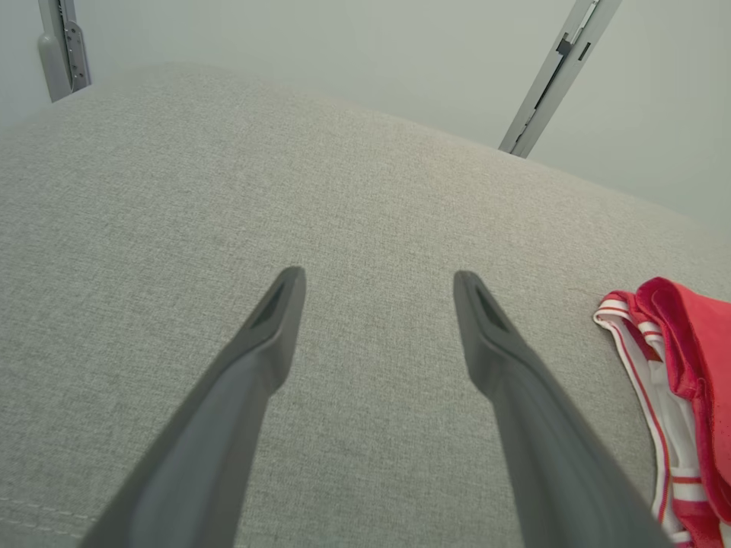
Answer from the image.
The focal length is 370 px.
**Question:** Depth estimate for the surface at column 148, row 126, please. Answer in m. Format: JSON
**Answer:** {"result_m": 0.312}

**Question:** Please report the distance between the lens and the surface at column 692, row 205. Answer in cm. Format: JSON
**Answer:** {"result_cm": 90.4}

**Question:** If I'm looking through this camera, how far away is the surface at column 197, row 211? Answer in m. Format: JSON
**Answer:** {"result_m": 0.253}

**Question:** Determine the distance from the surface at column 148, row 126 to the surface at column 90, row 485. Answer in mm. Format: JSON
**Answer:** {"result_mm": 278}

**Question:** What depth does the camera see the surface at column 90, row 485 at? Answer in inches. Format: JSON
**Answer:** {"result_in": 6.1}

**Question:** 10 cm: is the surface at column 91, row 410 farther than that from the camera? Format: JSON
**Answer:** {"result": true}

